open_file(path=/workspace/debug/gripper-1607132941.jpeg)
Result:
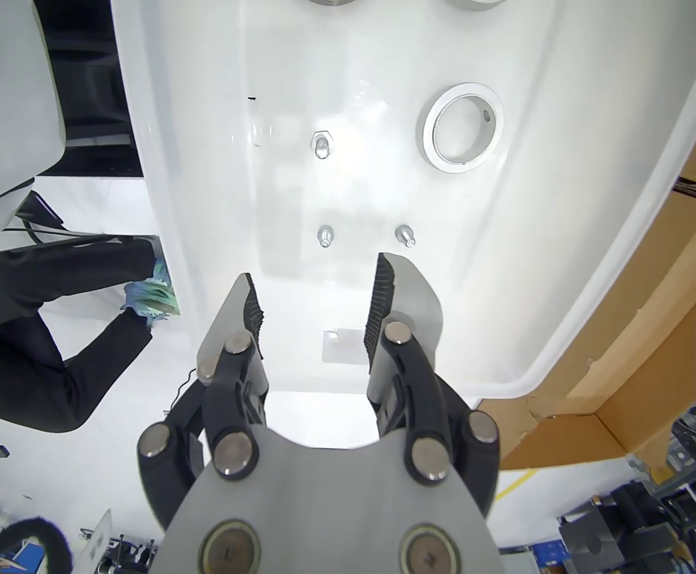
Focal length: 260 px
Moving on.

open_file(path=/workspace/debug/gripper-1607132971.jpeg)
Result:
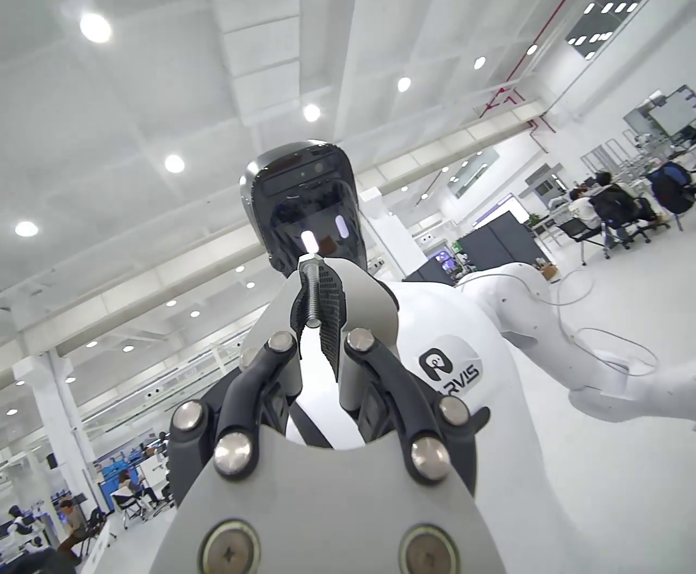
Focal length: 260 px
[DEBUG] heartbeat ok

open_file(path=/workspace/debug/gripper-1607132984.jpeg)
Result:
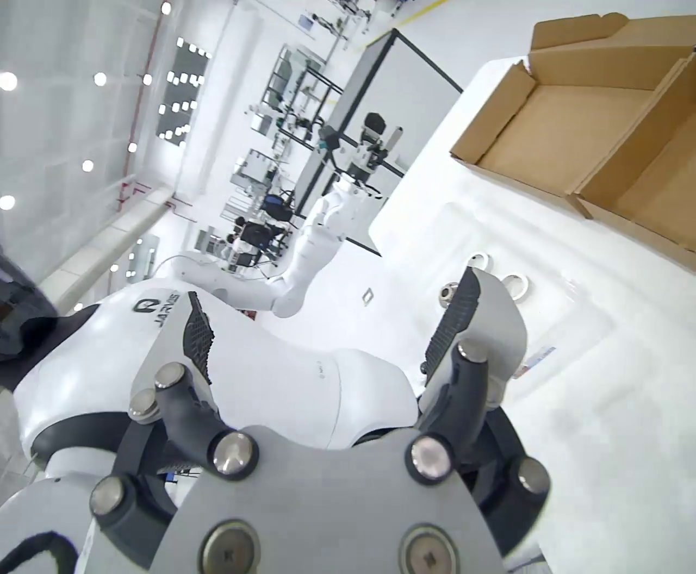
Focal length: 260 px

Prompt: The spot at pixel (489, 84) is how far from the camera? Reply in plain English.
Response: The spot at pixel (489, 84) sits about 63.8 centimetres away.

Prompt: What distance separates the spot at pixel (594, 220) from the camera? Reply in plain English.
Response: Around 33.3 centimetres.

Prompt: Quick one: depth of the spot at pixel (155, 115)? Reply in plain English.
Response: Estimated at 446.0 centimetres.

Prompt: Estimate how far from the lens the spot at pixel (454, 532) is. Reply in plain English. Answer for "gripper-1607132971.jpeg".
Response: 4.6 centimetres from the camera.

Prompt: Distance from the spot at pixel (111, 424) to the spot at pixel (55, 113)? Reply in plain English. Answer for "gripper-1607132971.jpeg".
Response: roughly 544.4 centimetres

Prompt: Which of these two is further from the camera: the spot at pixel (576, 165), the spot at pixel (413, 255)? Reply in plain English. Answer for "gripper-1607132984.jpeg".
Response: I'd go with the spot at pixel (413, 255).

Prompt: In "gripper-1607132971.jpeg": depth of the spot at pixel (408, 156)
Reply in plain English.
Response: The camera is 510.8 centimetres from the spot at pixel (408, 156).

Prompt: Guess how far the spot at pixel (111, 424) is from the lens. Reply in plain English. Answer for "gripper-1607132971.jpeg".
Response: Estimated at 492.0 centimetres.

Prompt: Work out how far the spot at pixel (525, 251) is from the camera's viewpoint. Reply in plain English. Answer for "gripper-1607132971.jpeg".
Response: Its depth is about 312.9 centimetres.

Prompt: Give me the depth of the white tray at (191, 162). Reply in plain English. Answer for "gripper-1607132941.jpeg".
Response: Maybe 17.2 centimetres.

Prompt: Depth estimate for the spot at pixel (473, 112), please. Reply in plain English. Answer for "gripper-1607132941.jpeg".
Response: Approximately 15.6 centimetres.

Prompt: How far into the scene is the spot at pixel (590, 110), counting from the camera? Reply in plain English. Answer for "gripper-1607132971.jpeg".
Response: Roughly 388.1 centimetres from the viewpoint.

